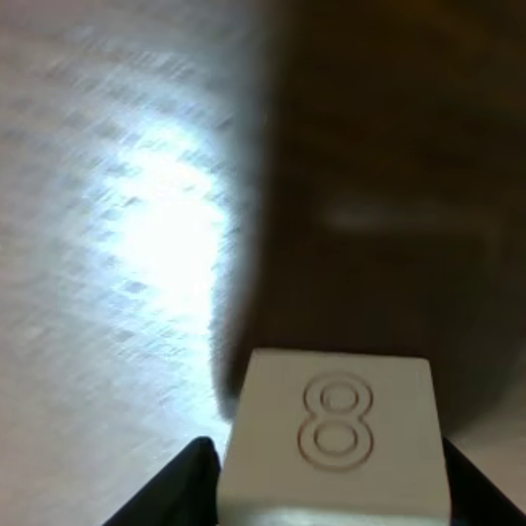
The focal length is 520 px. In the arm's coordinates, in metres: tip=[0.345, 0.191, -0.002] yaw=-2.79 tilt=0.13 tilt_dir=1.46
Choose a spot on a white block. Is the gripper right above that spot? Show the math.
White block: pixel (333, 489)
Spot straight below the gripper: (310, 442)
Error right in the image ≈ 0.005 m
Error up in the image ≈ 0.019 m (measured parallel to the ground, though from here the point appears below the landing spot)
Image right, in the arm's axes = (cos(yaw), sin(yaw)) = (cos(-2.79), sin(-2.79)) = (-0.939, -0.344)
Image up, in the arm's axes = (-sin(yaw), cos(yaw)) = (0.344, -0.939)
Move = error right * image right + error up * image up = 0.005 * (-0.939, -0.344) + 0.019 * (0.344, -0.939) = (0.002, -0.020) m
New position = tip + move = (0.345, 0.191) + (0.002, -0.020) = (0.347, 0.171) m
Distance to move = sqrt(0.002^2 + (-0.020)^2) = 0.02010 m
Lined up (within 0.02 m)? 0.02010 >= 0.02, so no
